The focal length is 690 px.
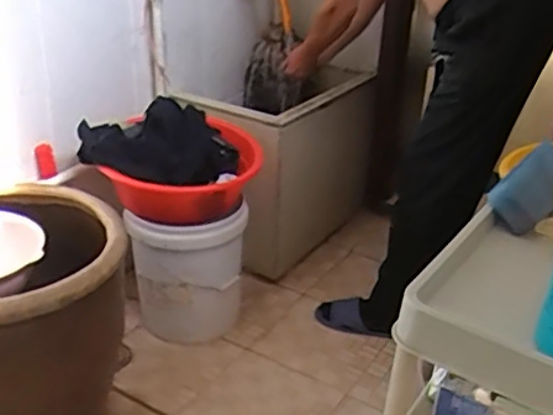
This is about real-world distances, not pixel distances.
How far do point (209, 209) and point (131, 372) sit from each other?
0.528 metres

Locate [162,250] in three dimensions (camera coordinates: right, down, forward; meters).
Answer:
(-0.286, 0.107, 1.727)

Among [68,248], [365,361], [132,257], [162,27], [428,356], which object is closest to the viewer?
[428,356]

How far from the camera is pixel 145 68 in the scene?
199.9 centimetres

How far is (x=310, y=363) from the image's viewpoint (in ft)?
5.494

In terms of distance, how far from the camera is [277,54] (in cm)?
232.5

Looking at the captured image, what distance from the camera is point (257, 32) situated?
7.981 feet

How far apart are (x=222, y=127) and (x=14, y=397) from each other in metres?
0.853

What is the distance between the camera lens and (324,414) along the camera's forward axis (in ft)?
5.259

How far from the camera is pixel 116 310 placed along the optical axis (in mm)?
1448

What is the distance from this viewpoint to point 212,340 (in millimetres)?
1783

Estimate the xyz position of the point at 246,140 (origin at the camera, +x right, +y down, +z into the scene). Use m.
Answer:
(-0.077, -0.172, 1.756)

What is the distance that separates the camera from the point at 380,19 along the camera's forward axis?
2013 mm

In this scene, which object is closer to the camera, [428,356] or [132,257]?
[428,356]

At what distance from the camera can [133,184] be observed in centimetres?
167.5

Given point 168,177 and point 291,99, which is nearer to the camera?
point 168,177

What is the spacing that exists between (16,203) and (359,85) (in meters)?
1.188

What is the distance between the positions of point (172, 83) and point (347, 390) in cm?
108.4

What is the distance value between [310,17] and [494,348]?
1.668 metres

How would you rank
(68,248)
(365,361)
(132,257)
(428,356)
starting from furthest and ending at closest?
(132,257)
(365,361)
(68,248)
(428,356)

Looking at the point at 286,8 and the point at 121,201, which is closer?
the point at 121,201

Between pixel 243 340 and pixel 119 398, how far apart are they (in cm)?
33.4

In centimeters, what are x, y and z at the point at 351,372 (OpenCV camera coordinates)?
(17.7, 39.0, 161.8)
